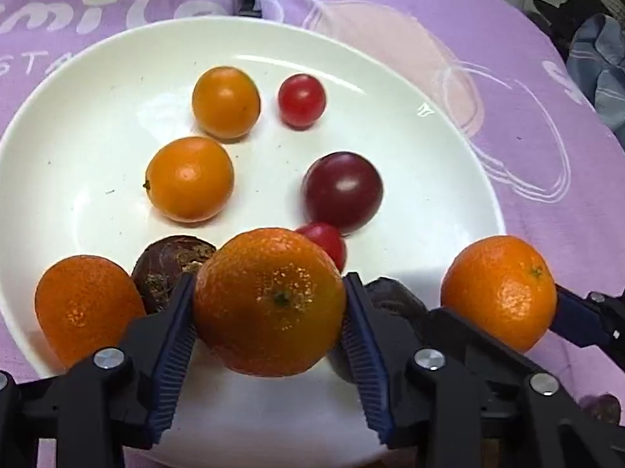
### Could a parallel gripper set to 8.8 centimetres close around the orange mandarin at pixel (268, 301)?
yes

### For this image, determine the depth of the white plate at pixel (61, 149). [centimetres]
It's about 18.4 centimetres away.

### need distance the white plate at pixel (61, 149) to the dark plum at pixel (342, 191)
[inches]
Approximately 5.5 inches.

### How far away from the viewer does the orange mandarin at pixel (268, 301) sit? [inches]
Maybe 3.7 inches.

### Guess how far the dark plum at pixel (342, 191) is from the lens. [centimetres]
About 17.3 centimetres from the camera.

